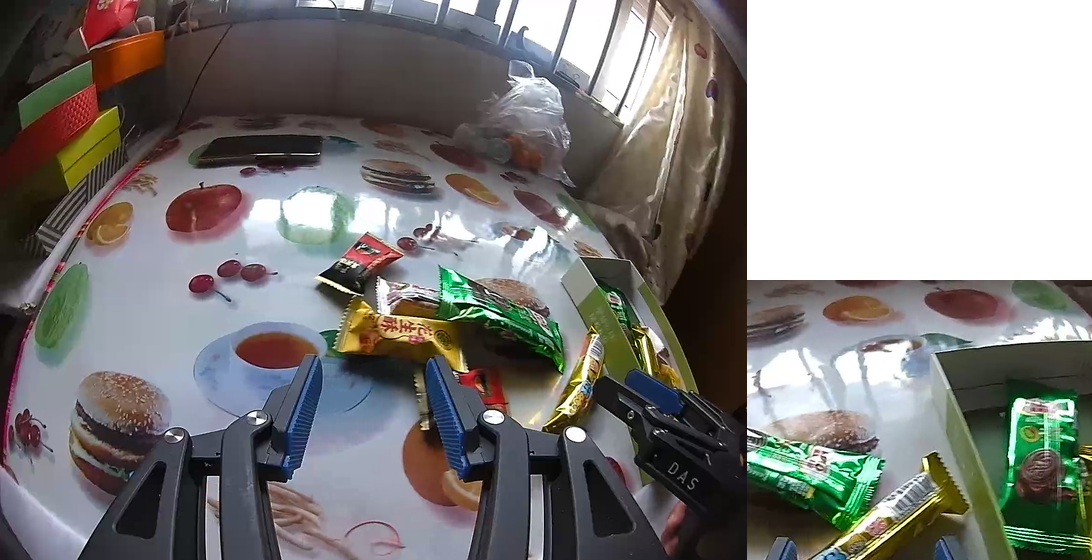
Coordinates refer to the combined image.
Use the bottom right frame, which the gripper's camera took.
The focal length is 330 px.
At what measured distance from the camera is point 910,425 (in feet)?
0.722

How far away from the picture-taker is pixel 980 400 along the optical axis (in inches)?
9.13

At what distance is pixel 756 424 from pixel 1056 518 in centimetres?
21.0

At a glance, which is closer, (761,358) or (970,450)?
(970,450)

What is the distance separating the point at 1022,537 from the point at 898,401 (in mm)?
129

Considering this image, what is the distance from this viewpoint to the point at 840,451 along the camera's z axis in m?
0.197

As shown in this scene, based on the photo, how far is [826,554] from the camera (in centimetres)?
13.3

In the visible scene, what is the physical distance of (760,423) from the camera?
0.225 meters

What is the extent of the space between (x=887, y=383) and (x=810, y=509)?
121 millimetres

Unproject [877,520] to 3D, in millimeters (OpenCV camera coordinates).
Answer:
(-19, 46, 146)

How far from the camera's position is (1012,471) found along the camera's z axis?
0.178m

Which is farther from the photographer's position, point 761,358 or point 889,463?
point 761,358

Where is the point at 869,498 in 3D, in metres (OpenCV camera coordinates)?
(-0.027, 0.044, 0.179)

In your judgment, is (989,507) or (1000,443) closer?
(989,507)

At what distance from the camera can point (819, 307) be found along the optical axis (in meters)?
0.356

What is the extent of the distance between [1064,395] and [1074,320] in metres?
0.159

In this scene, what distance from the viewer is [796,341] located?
0.998ft
